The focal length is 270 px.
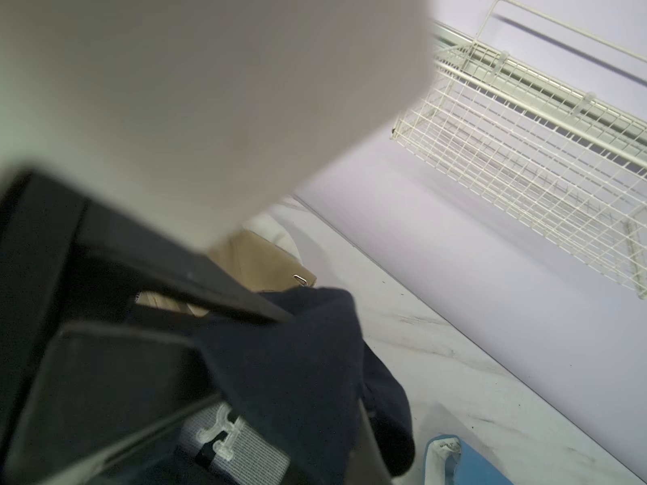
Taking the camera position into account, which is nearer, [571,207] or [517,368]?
[571,207]

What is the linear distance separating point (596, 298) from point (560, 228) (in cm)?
11.2

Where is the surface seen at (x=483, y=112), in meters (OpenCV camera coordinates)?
(0.220, -0.166, 0.361)

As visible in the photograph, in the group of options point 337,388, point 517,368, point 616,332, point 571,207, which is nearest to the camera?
point 337,388

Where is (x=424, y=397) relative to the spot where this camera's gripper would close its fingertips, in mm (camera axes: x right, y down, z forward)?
(163, 188, 349)

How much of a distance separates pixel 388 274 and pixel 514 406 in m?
0.311

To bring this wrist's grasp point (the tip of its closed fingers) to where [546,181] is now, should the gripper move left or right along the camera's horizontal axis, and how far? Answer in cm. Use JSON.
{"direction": "right", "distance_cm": 29.8}

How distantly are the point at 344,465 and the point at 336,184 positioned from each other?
56.5 centimetres

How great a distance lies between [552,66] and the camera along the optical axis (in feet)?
0.987

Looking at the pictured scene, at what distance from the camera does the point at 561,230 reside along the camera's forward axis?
37.9 centimetres

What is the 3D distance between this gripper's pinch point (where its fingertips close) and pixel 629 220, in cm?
42.5

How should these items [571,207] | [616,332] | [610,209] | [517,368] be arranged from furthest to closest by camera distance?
[517,368] > [616,332] > [571,207] > [610,209]

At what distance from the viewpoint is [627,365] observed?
0.399m

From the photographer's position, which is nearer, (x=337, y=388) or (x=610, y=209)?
(x=337, y=388)

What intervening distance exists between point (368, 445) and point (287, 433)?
0.064 ft

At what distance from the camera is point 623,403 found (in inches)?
16.72

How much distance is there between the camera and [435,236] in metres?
0.505

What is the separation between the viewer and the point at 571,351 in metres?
0.440

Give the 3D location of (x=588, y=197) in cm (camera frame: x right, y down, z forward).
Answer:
(33.9, -5.4, 33.5)

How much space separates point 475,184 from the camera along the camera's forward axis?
16.53 inches

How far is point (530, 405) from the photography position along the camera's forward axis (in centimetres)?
48.1

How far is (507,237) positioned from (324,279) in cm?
32.3

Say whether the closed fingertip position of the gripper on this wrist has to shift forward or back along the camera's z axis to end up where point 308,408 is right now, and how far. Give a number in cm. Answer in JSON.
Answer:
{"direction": "back", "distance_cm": 2.2}

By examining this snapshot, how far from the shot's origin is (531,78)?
0.311 meters

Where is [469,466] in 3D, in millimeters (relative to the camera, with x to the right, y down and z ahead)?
(190, 270, 351)

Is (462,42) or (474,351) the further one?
(474,351)

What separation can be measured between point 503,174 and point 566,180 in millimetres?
72
